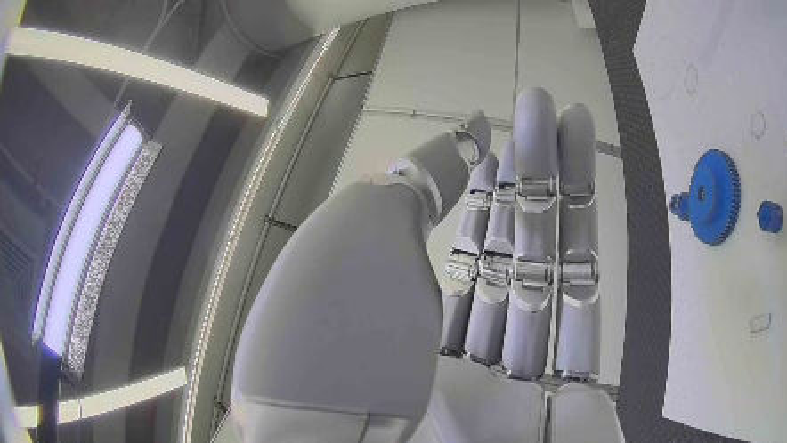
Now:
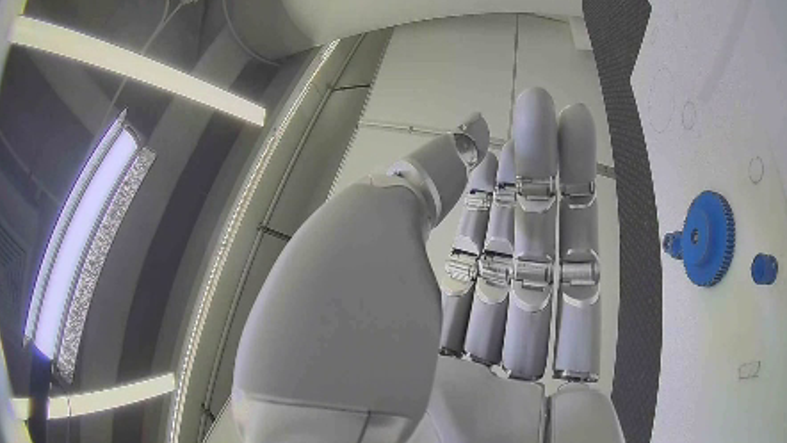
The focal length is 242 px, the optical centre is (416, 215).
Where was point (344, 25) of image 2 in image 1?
[344, 14]
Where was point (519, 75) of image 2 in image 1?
[521, 57]
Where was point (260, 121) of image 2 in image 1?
[264, 113]
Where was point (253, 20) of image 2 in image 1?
[253, 13]
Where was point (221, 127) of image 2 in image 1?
[225, 119]
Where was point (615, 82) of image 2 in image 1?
[618, 54]
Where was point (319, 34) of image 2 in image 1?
[319, 24]
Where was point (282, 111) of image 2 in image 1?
[284, 101]
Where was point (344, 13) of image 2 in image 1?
[344, 1]
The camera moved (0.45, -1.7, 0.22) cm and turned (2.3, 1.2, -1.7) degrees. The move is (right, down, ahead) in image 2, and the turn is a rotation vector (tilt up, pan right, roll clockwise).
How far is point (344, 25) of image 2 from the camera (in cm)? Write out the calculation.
Same point in image 1: (344, 14)
Lens distortion: too large to triangulate
Depth ≈ 124.6 cm
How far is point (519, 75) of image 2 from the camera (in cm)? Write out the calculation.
Same point in image 1: (521, 57)
Lens distortion: too large to triangulate
Depth ≈ 117.6 cm
